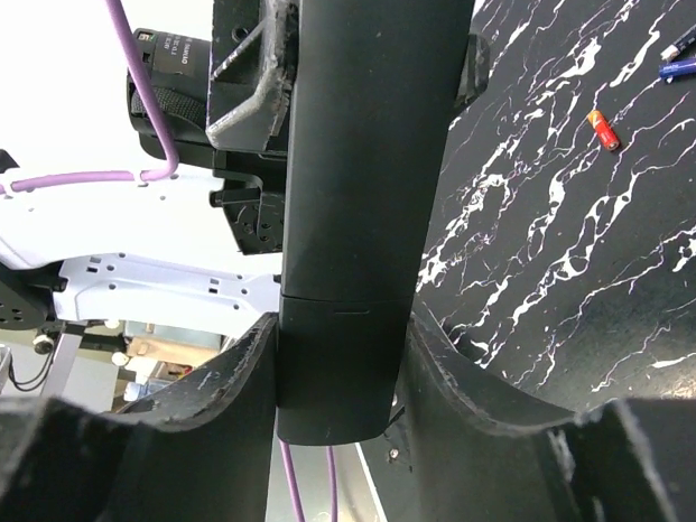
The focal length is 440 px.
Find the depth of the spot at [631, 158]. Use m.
~0.356 meters.

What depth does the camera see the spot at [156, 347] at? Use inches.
~36.5 inches.

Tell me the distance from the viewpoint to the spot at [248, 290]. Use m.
~0.424 meters.

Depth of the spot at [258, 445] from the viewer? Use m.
~0.106 meters.

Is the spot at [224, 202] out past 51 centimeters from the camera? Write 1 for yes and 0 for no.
0

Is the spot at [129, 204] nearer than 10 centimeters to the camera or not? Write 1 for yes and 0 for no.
0

